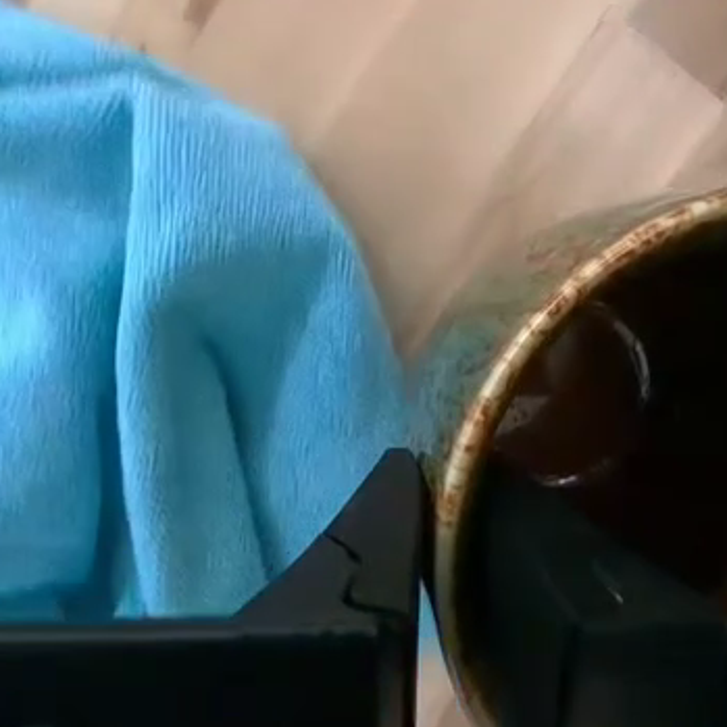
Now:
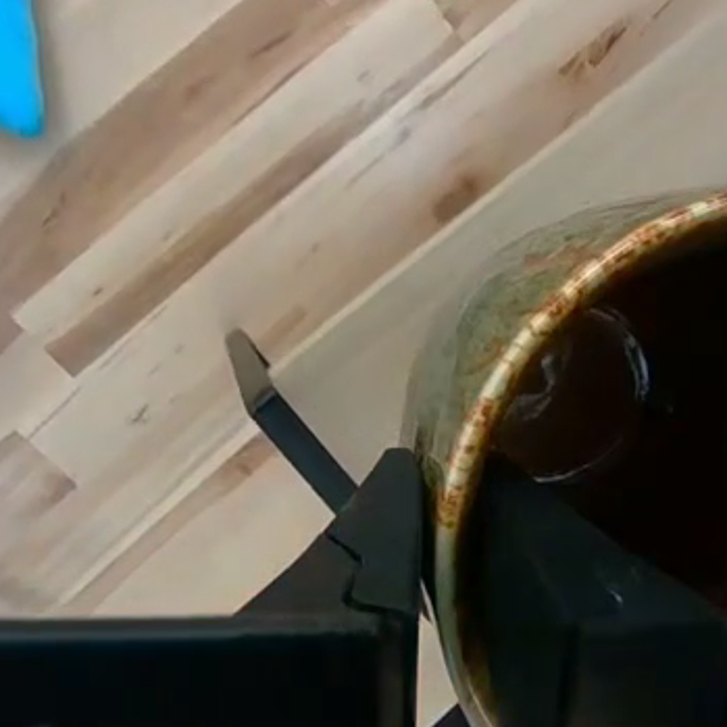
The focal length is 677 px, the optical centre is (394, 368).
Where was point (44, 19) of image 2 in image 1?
hidden
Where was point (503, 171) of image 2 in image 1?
out of view
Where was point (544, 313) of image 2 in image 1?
moved
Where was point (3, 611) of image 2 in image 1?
out of view
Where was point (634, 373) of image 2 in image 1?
moved
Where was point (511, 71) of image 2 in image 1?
out of view
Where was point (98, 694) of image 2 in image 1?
on the gripper
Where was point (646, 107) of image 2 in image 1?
out of view
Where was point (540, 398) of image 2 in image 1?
moved
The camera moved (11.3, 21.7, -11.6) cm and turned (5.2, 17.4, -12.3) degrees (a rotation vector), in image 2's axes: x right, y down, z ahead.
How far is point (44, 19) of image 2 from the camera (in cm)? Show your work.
Match in image 1: hidden, so can't triangulate
Depth ≈ 32.5 cm
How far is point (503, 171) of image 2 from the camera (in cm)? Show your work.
Match in image 1: out of view, so can't triangulate
Depth ≈ 40.0 cm
